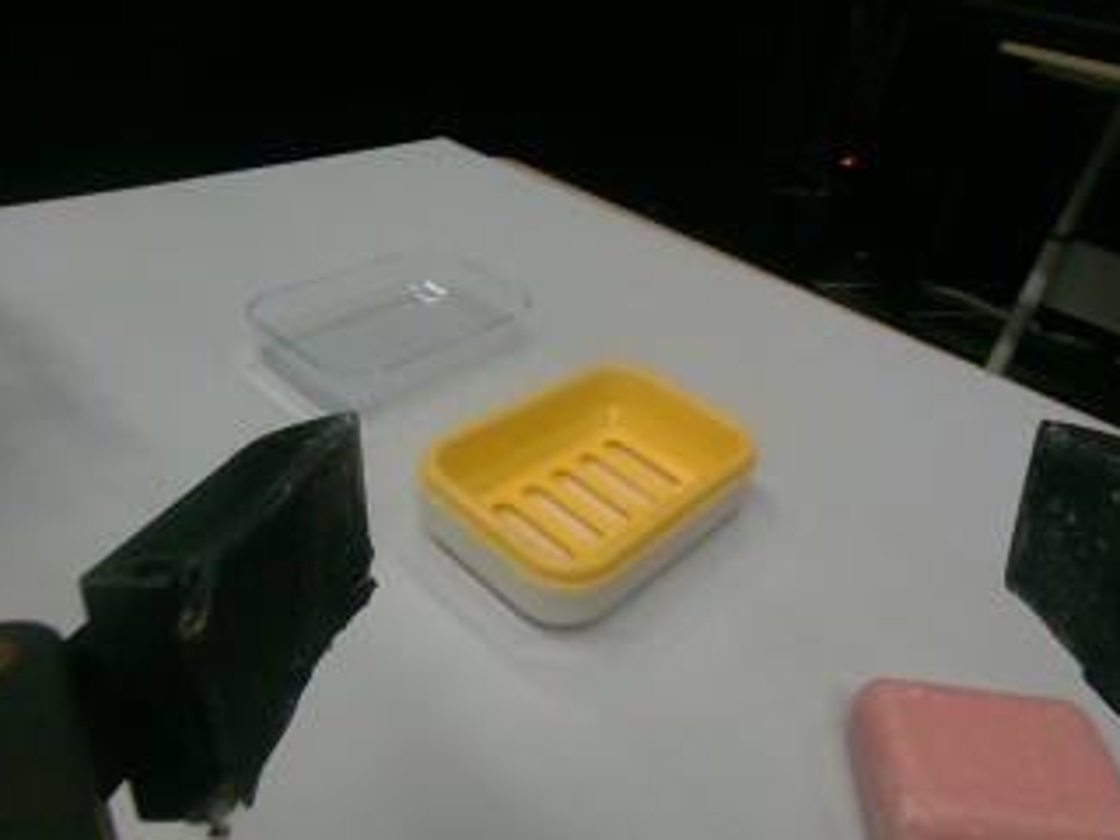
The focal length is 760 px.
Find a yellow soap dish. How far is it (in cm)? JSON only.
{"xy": [579, 484], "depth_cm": 33.5}
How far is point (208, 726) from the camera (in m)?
0.062
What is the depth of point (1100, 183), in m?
1.702
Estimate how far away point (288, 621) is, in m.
0.073
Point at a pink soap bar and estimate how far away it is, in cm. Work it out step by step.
Location: (985, 764)
Opposite edges: (855, 759), (1111, 759)
Span in pixels = 1111 − 855 = 256 px
Real span ≈ 7.7 cm
Depth = focal length × real span ÷ span in pixels = 760 × 7.7 ÷ 256 = 22.9 cm
